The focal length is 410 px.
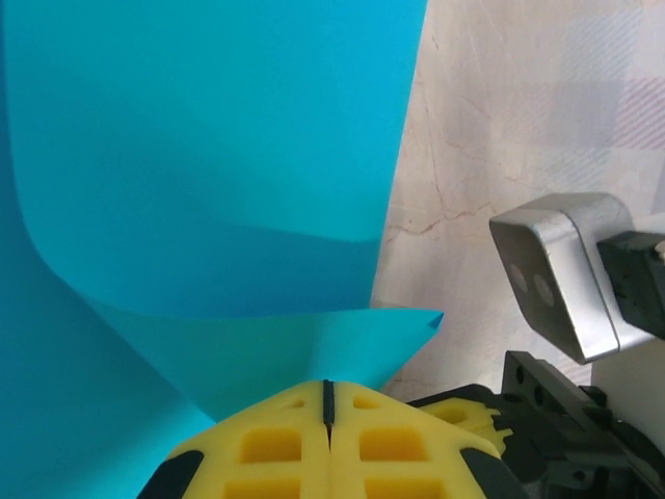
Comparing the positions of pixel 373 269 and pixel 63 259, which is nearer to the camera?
pixel 63 259

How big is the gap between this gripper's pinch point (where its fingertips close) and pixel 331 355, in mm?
11

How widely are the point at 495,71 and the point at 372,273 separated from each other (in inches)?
3.85

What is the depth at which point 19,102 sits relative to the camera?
0.202ft

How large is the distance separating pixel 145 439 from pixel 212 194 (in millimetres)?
54

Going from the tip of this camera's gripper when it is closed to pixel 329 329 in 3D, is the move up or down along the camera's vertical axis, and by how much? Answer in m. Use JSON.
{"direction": "up", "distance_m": 0.018}

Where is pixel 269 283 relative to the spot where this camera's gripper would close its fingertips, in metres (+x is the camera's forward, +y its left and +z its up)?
(0.009, 0.015, 0.027)

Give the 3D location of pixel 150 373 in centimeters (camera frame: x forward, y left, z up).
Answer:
(8.5, 3.7, -2.6)

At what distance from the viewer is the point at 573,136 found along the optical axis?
0.233 meters

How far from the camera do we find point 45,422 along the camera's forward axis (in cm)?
7.3

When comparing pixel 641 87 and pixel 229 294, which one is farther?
pixel 641 87

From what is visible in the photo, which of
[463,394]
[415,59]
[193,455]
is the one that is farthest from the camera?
[463,394]

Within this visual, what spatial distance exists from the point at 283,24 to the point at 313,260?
57 millimetres

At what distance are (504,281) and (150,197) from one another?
0.183m

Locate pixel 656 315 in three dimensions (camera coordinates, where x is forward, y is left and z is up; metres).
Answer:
(0.093, -0.076, -0.015)

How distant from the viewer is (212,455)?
0.061m

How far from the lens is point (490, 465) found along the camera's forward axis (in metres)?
0.057

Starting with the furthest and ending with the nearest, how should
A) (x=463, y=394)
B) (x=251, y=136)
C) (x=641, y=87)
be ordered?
(x=641, y=87) → (x=463, y=394) → (x=251, y=136)

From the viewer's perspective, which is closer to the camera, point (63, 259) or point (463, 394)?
point (63, 259)

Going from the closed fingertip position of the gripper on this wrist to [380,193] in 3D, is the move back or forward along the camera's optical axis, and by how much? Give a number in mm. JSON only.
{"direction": "forward", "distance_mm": 31}

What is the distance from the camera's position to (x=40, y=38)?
6.2 cm

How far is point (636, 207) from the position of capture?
0.395 m

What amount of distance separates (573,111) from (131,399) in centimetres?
25.1

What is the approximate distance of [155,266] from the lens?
0.081 metres

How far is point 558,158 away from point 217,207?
209 millimetres

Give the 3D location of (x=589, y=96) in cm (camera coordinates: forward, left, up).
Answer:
(23.7, -15.5, 9.1)

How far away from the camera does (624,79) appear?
0.281 metres
